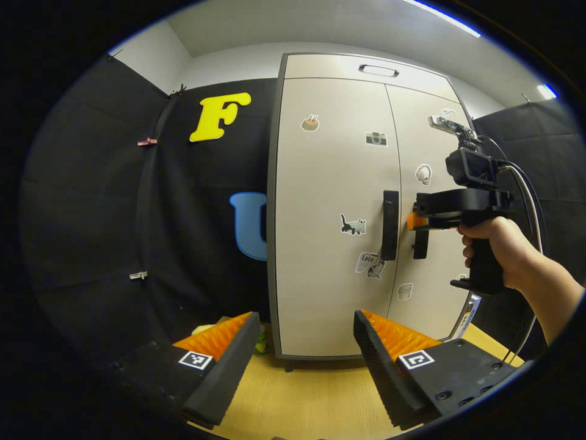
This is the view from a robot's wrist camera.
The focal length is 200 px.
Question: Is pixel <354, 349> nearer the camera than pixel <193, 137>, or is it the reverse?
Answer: Pixel <354, 349>

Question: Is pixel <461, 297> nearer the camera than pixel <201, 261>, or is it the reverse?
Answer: Pixel <461, 297>

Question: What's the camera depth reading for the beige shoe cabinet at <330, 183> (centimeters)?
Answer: 37.2 cm

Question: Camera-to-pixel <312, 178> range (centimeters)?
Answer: 37.5 cm

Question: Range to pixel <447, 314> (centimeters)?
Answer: 34.8 cm

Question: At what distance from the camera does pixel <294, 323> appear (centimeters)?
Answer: 40.8 cm

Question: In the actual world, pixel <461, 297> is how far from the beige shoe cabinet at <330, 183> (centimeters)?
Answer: 50.0 cm

